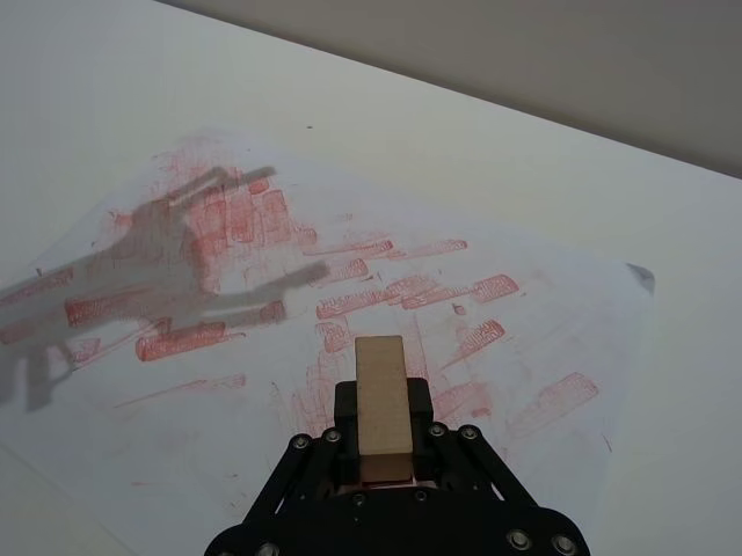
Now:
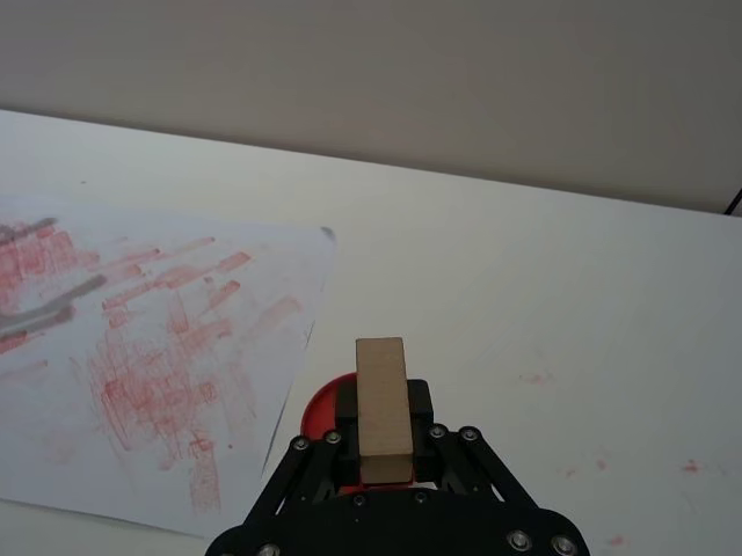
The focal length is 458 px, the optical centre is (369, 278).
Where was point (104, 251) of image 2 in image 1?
[324, 230]
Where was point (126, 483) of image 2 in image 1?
out of view
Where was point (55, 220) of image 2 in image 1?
[272, 172]
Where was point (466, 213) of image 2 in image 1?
out of view
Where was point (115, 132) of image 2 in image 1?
[347, 66]
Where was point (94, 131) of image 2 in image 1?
[323, 61]
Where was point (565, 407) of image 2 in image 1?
out of view
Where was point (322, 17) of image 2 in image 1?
out of view
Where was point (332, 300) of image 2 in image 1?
[648, 397]
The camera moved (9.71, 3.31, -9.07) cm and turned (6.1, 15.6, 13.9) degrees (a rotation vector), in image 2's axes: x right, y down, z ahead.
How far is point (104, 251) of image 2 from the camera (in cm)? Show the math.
In image 1: (324, 230)
Lens distortion: small
With the camera's turn undone = (324, 230) rotated by (-6.1, -15.6, -13.9) degrees = (188, 306)
Shift in x = 188 - 104 = 84 px
Pixels from centre = 188 - 369 = -181 px
Depth = (focal length * move right - pixels from centre * move ahead) / shift = (458 * 9.71 - (-181) * (-9.07)) / 84 = (4447.18 - 1641.67) / 84 = 2805.51 / 84 = 33.4 cm
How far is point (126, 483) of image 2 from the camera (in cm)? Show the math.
In image 1: out of view, so can't triangulate
Depth ≈ 21.7 cm
